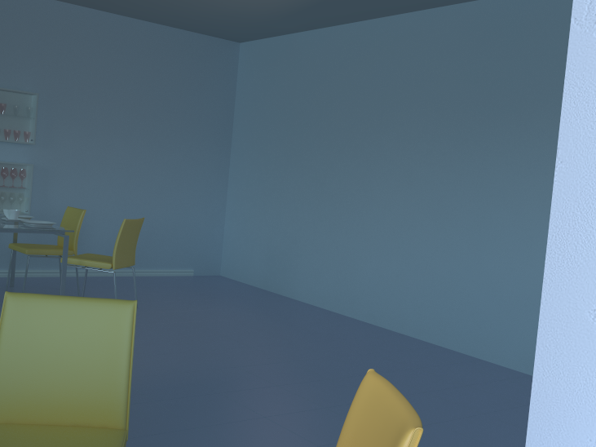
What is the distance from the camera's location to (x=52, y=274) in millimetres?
6721

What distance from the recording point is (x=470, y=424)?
11.2 ft

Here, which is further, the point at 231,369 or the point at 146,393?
the point at 231,369

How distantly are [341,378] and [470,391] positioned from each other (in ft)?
2.34

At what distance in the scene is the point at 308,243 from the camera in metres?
6.52

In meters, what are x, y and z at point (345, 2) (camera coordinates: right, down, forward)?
(0.37, -1.72, 5.64)

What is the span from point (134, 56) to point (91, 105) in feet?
2.13

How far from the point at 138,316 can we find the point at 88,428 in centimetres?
343

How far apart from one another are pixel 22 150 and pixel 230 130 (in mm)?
2179

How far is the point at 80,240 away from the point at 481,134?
3.89 m

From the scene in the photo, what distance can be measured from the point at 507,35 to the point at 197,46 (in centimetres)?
352

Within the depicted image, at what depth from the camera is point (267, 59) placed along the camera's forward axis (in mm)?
7239

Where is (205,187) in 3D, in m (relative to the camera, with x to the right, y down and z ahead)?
(-0.98, -0.38, 7.62)

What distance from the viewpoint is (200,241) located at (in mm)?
7647

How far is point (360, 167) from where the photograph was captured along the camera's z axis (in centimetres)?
596

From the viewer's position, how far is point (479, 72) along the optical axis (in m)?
5.09

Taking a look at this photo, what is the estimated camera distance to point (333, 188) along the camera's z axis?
6255 millimetres

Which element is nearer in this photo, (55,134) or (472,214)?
(472,214)

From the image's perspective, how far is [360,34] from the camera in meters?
6.18

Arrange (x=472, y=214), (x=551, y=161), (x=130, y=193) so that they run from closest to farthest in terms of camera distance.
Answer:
(x=551, y=161), (x=472, y=214), (x=130, y=193)

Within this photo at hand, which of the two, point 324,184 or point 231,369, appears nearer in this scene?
point 231,369

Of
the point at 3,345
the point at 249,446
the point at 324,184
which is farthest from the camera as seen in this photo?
the point at 324,184

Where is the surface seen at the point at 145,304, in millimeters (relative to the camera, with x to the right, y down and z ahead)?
(-1205, 641, 5738)
